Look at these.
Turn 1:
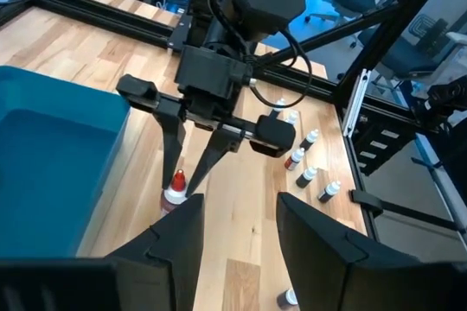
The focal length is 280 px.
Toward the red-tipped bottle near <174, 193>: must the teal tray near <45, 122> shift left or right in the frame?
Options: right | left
right
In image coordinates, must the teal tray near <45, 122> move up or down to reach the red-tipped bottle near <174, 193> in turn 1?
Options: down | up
down
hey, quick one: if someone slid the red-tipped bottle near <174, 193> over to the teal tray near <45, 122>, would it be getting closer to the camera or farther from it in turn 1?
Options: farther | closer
farther
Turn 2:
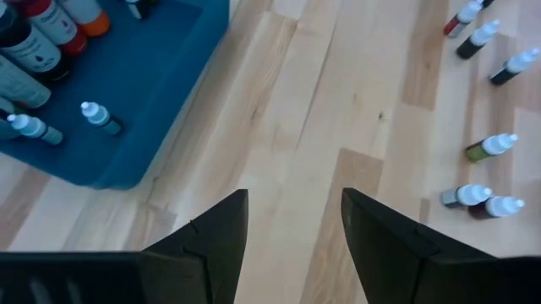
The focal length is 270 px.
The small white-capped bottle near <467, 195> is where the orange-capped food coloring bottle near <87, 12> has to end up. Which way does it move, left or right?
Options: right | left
right
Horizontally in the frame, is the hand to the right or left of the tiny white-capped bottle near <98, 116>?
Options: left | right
right
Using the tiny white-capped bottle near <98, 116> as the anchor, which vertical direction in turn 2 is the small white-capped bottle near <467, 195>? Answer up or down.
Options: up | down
down
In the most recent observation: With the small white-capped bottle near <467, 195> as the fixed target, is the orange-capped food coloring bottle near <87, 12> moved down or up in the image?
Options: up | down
down
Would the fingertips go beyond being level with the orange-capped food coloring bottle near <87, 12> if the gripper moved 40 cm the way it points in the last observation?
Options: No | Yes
Yes
